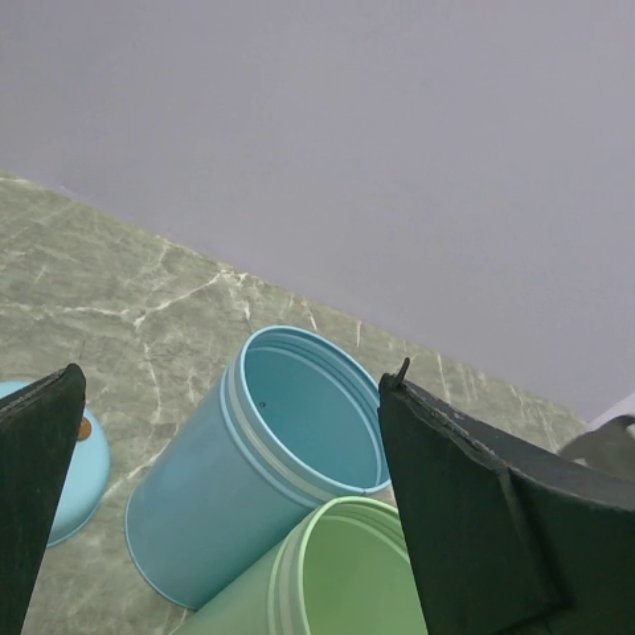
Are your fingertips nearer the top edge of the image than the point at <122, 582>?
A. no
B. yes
B
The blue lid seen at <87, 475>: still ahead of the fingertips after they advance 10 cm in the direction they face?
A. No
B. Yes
A
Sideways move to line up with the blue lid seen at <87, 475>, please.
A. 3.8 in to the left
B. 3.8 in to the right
A
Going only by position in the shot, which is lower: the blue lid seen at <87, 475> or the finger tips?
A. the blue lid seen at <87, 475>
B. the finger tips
A
